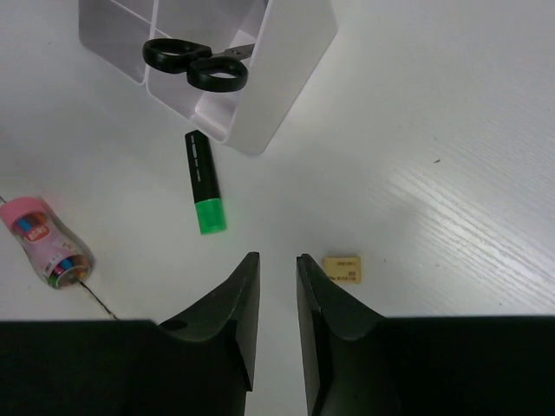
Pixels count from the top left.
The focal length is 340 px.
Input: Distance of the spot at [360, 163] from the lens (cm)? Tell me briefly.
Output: Roughly 29.6 cm from the viewpoint.
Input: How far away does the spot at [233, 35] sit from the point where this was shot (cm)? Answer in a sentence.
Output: I'd estimate 33.0 cm.
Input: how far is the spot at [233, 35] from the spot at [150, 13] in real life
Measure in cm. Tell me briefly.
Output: Somewhere around 7.9 cm.
